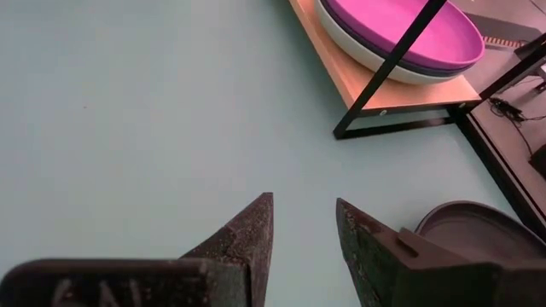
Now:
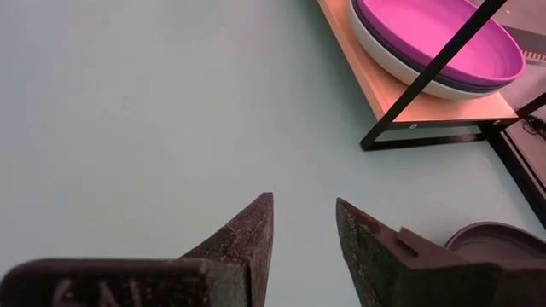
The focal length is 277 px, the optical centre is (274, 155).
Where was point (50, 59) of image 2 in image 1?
out of view
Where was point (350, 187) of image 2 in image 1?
[325, 176]
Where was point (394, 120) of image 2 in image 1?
[364, 108]
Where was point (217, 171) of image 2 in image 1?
[188, 170]
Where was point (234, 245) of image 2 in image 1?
on the gripper
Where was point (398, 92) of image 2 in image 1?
[366, 79]
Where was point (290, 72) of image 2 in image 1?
[260, 65]
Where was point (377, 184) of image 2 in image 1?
[351, 172]
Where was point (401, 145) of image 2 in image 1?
[373, 132]
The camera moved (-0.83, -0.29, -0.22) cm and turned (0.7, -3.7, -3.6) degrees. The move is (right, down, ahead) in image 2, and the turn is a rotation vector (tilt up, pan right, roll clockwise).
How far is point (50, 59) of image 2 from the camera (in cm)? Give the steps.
In image 1: out of view, so can't triangulate
Estimated depth: about 23.8 cm
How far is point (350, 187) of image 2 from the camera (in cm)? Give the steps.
In image 1: (325, 176)
Lens distortion: small
With the camera's turn undone = (325, 176) rotated by (-0.7, 3.7, 3.6) degrees = (342, 184)
Disparity in x = 342 - 350 = -8 px, too small to triangulate
Estimated depth: about 26.0 cm
